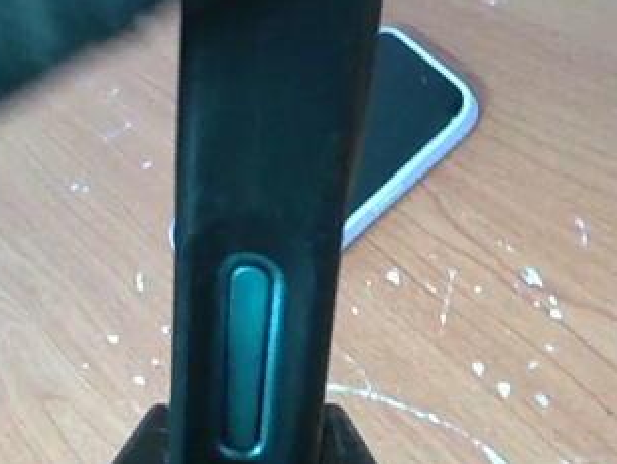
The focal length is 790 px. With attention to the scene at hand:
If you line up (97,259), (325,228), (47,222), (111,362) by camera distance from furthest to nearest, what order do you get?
1. (47,222)
2. (97,259)
3. (111,362)
4. (325,228)

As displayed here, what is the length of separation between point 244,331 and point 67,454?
1.178ft

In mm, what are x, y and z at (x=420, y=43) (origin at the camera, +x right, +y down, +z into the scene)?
(53, -90, 376)

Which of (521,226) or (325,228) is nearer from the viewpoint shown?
(325,228)

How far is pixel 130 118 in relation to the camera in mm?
456

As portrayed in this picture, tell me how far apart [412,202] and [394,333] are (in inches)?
2.28

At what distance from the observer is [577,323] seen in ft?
0.980

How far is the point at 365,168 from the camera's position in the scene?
351 millimetres

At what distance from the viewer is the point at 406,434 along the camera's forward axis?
1.030 ft

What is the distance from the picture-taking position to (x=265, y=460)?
0.068 meters

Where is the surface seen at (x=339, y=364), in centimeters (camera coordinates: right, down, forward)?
(1.2, 5.4, 33.8)

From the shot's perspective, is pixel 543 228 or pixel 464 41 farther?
pixel 464 41

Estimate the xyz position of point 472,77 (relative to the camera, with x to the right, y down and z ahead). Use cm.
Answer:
(7.3, -6.9, 35.6)

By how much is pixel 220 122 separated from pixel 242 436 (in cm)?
2.7

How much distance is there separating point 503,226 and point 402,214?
1.75 inches

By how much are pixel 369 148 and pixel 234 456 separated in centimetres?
29.3

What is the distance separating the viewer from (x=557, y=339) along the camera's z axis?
0.986 feet

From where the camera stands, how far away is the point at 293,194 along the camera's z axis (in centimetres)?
6.0

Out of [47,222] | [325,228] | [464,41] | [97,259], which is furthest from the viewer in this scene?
[47,222]

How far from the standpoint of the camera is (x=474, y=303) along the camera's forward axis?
320 mm

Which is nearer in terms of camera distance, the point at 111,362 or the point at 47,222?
the point at 111,362

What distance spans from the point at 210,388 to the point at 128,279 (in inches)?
14.03

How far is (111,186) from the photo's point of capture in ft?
1.453
